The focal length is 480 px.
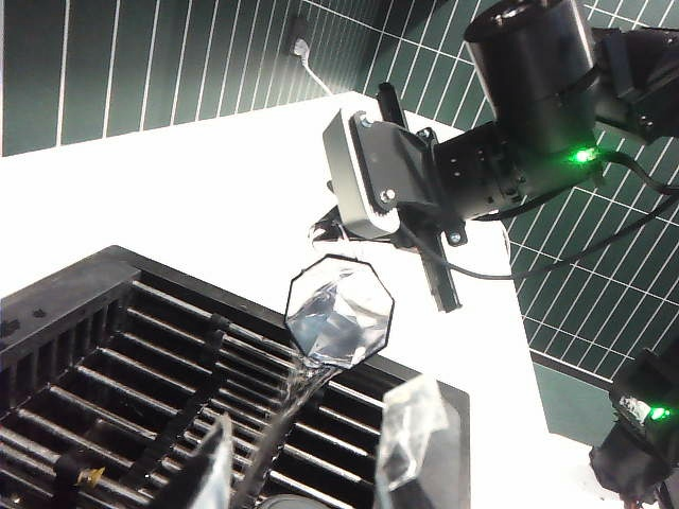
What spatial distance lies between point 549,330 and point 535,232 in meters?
0.489

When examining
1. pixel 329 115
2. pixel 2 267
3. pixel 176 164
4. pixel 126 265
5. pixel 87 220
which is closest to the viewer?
pixel 2 267

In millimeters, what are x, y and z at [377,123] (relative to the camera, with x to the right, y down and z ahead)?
(16, -75, 273)

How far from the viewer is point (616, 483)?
0.493 m

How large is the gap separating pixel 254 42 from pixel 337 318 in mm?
778

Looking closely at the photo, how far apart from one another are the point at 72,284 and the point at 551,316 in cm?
212.6

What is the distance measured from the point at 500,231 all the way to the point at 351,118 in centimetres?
85.2

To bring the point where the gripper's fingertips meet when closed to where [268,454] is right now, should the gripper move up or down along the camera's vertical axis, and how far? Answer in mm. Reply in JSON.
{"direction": "down", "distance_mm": 136}

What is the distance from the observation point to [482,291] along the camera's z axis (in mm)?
732

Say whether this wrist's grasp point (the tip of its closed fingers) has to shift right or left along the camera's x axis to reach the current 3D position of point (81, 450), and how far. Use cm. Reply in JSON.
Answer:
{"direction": "left", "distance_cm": 19.7}

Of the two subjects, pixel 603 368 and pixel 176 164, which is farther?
pixel 603 368

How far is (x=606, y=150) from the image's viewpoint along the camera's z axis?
0.292 metres

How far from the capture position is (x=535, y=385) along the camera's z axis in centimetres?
54.7

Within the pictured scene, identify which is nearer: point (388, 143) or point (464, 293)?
point (388, 143)

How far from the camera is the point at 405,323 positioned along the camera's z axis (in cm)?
57.6

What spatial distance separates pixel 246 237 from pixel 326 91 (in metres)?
1.065

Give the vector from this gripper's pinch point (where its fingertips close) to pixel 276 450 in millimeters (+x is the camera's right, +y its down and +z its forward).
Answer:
(-55, 135, 334)

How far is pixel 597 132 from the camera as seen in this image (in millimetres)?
297

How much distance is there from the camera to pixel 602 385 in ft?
7.352

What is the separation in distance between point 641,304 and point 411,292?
1.857 m

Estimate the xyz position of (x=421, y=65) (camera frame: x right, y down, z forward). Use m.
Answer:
(0.288, -0.754, 1.911)

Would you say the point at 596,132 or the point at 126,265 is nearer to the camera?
the point at 596,132

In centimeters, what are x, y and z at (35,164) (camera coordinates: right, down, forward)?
(-33.2, -9.6, 51.2)

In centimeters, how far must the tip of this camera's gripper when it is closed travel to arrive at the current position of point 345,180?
18.5

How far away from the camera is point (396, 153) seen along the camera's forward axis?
10.94 inches

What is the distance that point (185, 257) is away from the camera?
0.540 m

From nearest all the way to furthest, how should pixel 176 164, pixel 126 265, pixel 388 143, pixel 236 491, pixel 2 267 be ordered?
pixel 388 143
pixel 236 491
pixel 2 267
pixel 126 265
pixel 176 164
